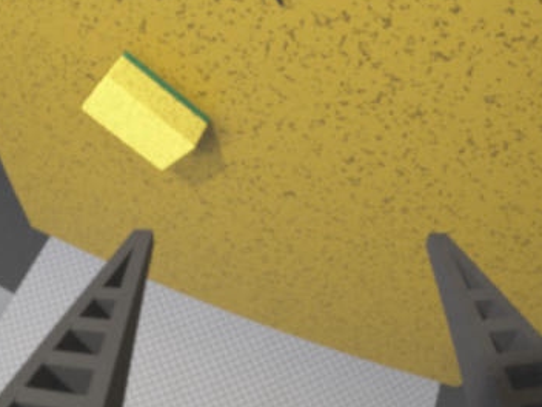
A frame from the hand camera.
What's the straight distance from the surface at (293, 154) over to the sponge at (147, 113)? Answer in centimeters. approx. 12.2 centimeters
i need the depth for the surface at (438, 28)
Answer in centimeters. approx. 28.7 centimeters
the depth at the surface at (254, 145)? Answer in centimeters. approx. 43.2 centimeters
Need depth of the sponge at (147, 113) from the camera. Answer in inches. approx. 15.2 inches
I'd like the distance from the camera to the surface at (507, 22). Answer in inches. approx. 10.5 inches
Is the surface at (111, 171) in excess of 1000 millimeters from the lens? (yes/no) no
